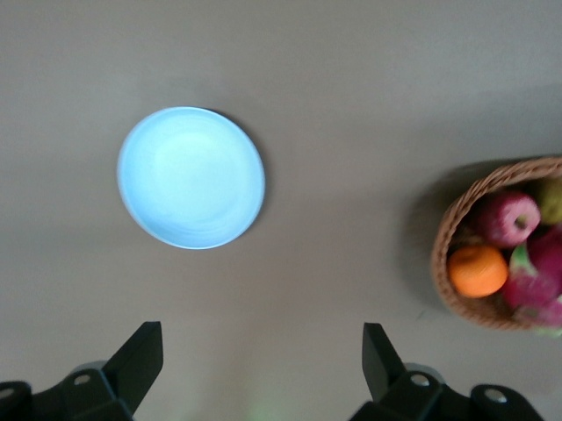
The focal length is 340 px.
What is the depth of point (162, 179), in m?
0.486
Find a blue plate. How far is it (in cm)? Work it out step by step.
Position in the image: (192, 177)
Endpoints: (117, 178), (265, 178)
Size in pixels = 265 - 117 = 148 px
True size ~ 20.2 cm
Distance = focal length * true size / size in pixels = 340 * 20.2 / 148 = 46.4 cm
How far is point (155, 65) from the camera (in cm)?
44.5
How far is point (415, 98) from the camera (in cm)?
45.2
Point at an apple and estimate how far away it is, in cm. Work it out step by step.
Position in the image: (507, 217)
Endpoints: (489, 243), (526, 194)
Size in pixels = sqrt((526 - 489)**2 + (243 - 194)**2) = 61 px
True size ~ 7.3 cm
Distance = focal length * true size / size in pixels = 340 * 7.3 / 61 = 40.7 cm
